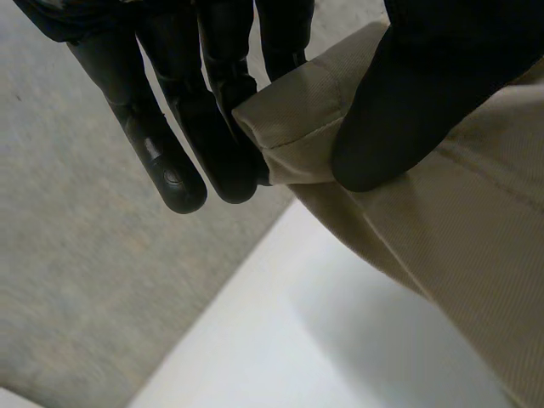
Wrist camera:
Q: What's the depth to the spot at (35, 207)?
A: 0.441 m
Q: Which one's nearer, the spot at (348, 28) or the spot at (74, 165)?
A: the spot at (74, 165)
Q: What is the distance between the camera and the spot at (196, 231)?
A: 0.499 m
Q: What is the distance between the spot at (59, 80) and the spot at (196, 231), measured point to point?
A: 0.269 m
